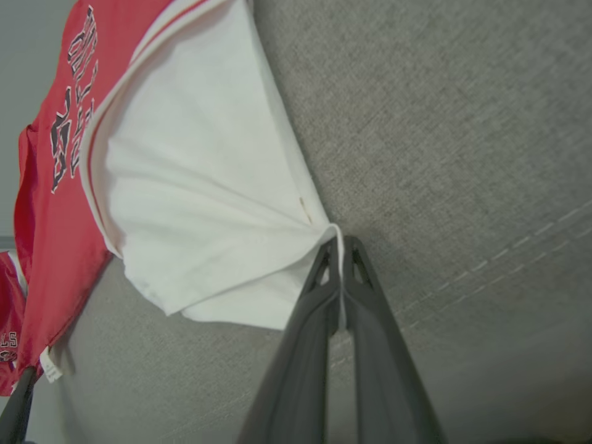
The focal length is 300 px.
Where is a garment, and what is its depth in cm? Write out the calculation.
Pixel: (214, 224)
Endpoints: (147, 49), (254, 325)
Span in the image = √((254 - 147)² + (325 - 49)²) = 296 px
True span ≈ 11.8 cm
Distance = focal length · true span / span in the image = 300 · 11.8 / 296 = 12.0 cm
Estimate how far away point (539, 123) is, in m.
0.07
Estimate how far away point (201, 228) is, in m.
0.12
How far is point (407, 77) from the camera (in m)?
0.08
